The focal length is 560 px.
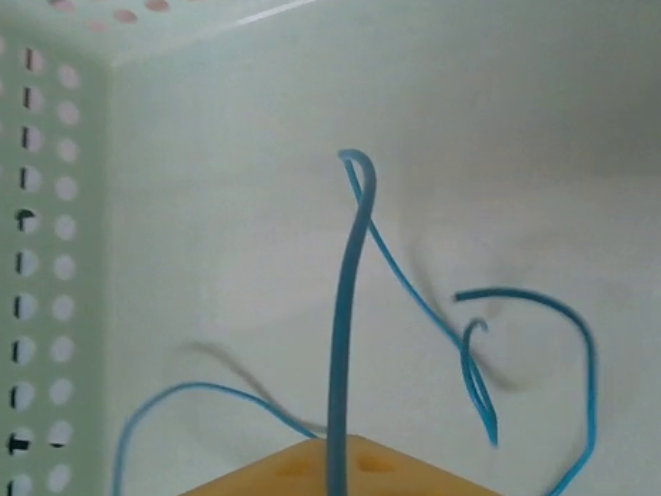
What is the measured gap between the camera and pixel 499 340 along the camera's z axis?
0.506ft

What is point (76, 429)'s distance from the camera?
0.197 meters

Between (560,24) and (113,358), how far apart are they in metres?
0.187

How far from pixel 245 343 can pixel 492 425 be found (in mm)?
83

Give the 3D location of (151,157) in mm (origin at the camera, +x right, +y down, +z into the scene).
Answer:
(-69, -35, 215)

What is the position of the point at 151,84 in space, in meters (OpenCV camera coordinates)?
(-0.070, -0.064, 0.219)

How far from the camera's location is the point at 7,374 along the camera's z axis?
0.178m

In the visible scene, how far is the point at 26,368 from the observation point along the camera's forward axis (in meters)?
0.184

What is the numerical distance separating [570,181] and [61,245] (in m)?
0.171

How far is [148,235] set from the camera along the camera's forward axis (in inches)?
8.32

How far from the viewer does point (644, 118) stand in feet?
0.478

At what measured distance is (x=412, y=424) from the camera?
0.530ft

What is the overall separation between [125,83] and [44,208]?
0.199 feet

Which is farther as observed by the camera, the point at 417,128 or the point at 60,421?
the point at 60,421

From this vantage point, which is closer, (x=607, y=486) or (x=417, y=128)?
(x=607, y=486)

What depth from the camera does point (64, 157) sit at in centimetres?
20.8

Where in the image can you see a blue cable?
(341, 338)
